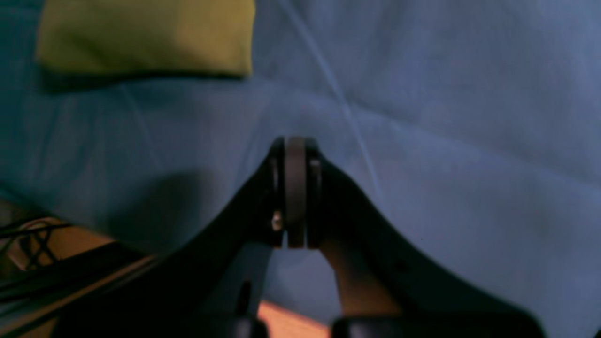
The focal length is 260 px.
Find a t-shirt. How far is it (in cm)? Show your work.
Location: (145, 37)
Edge pixels: (38, 38), (251, 38)
Size in the image = 251 − 38 = 213 px
True size ≈ 14.9 cm
Distance from the camera = focal length × true size ÷ size in the image = 260 × 14.9 ÷ 213 = 18.2 cm
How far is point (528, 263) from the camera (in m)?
0.17
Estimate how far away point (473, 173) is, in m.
0.18
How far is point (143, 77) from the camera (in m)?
0.20
